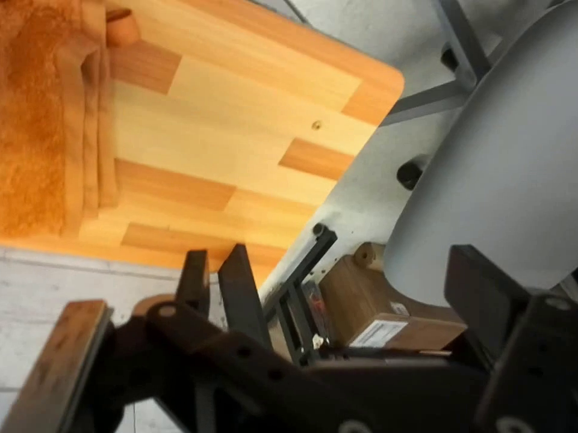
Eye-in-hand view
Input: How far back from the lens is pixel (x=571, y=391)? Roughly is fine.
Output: 3 inches.
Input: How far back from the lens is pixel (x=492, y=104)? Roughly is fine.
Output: 20 inches.
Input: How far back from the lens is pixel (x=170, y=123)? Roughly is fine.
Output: 12 inches.
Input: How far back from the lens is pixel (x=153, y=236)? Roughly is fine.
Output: 15 inches.
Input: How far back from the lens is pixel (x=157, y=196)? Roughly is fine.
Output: 14 inches.
